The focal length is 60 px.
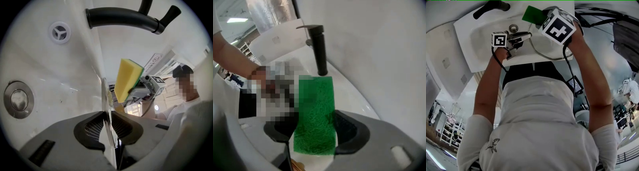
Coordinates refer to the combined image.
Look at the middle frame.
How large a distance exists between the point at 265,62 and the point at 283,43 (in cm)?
24.8

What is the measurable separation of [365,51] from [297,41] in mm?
522

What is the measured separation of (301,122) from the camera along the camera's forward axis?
89 millimetres

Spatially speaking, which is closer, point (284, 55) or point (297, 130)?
point (297, 130)

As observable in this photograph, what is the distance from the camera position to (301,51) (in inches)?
15.64

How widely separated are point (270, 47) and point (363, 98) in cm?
68.6

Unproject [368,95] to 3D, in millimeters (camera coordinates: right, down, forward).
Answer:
(152, 33, 158)

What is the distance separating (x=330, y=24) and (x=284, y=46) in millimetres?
433

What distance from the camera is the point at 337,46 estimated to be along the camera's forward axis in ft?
0.626

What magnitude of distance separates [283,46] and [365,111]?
25.64 inches

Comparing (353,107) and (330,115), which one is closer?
(330,115)

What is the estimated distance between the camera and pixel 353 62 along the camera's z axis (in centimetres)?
16.5

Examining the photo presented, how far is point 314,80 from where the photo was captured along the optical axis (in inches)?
4.18

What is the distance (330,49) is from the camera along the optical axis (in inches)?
9.21

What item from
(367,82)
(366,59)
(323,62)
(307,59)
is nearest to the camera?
(366,59)

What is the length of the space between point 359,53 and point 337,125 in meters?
0.173

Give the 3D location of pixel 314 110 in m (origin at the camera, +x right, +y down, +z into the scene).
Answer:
(-0.008, 0.040, 0.095)

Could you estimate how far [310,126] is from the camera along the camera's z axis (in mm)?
88

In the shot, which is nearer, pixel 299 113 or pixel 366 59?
pixel 299 113

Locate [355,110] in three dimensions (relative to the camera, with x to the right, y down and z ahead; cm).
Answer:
(10.8, 7.6, 16.1)

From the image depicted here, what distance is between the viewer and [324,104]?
9.6 cm

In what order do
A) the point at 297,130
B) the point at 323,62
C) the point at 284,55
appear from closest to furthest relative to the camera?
the point at 297,130 < the point at 323,62 < the point at 284,55

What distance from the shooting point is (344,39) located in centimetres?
14.5
